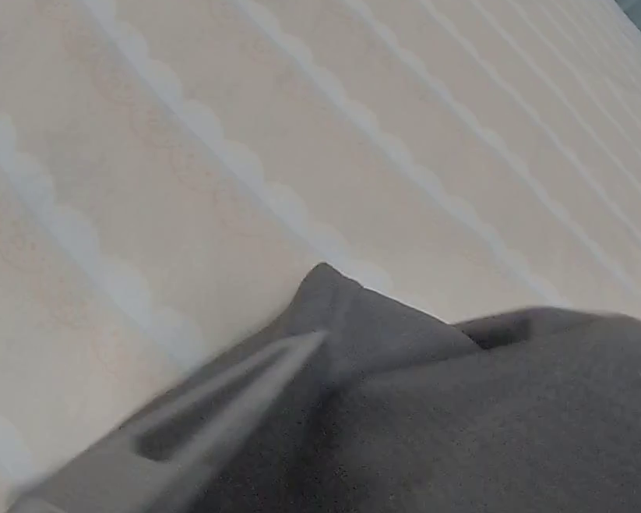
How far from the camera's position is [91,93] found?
174mm

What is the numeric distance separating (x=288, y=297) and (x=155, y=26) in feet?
0.498

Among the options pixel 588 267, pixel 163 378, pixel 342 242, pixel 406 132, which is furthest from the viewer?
pixel 588 267

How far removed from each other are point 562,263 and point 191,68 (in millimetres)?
279

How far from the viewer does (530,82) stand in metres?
0.329

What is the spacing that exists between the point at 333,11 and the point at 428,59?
82 millimetres

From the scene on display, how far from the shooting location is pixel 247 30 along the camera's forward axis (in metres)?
0.215

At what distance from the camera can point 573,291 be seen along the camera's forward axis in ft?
0.875

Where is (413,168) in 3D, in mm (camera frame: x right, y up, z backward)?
(56, 53, -239)

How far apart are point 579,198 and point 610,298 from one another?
3.68 inches

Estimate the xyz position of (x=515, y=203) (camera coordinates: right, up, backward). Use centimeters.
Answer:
(13.9, 3.4, -26.8)

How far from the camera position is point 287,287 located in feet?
0.628

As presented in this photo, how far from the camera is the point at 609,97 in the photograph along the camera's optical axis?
1.350ft

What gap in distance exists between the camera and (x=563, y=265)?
0.270 metres

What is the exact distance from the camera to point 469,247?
0.783ft

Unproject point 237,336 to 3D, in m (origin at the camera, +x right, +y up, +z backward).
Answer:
(-0.035, -0.033, -0.178)

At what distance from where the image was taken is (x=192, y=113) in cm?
19.2

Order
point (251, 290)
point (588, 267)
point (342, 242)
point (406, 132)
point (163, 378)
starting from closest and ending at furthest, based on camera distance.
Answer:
point (163, 378) → point (251, 290) → point (342, 242) → point (406, 132) → point (588, 267)

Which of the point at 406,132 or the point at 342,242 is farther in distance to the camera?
the point at 406,132

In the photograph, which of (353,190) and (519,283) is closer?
(353,190)

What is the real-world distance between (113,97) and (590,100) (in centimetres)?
47.5

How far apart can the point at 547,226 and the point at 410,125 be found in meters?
0.135

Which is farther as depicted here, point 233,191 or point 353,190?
point 353,190
